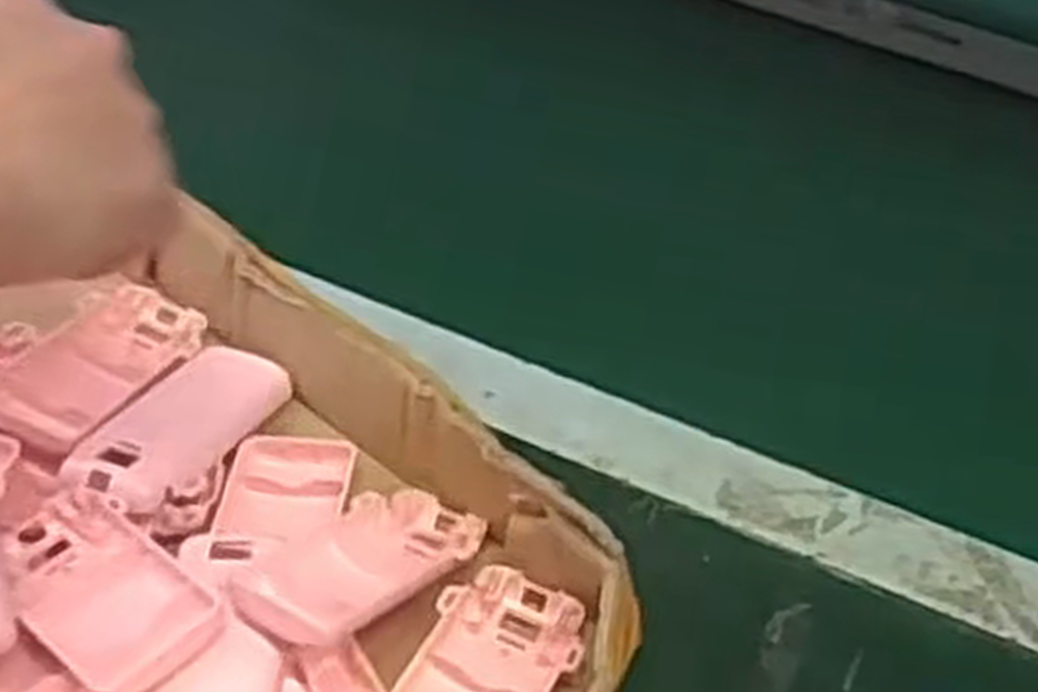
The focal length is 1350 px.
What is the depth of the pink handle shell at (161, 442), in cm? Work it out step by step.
Edge pixels: (98, 496), (273, 362)
Physical span ~ 8.5 cm
Span in the image = sqrt((273 - 98)**2 + (496 - 362)**2) = 220 px
Distance from the camera = focal length * physical span / span in the image = 1350 * 8.5 / 220 = 52.2 cm
